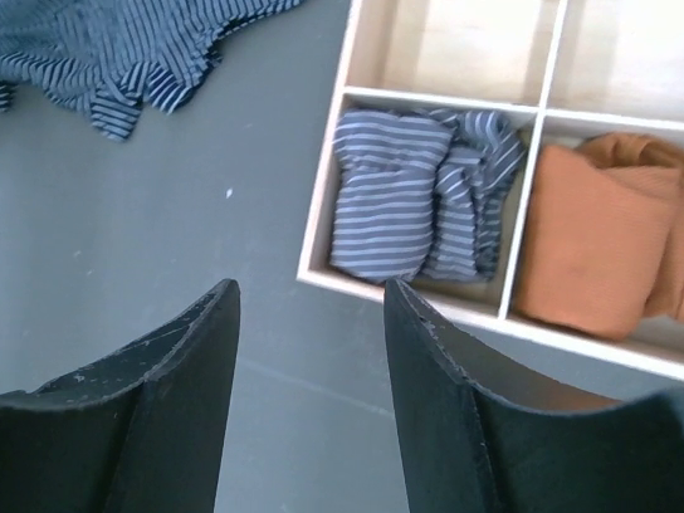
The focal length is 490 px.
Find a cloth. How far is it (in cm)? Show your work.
Pixel: (390, 155)
Opposite edges: (375, 281), (396, 115)
Span in the image = √((396 − 375)² + (281 − 115)²) = 167 px
True span ≈ 9.0 cm
Distance from the camera = focal length × true span / span in the image = 490 × 9.0 / 167 = 26.4 cm
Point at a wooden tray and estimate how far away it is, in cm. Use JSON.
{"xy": [580, 27], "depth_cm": 28.3}
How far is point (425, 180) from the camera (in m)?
0.262
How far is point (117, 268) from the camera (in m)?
0.401
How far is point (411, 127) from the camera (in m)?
0.264
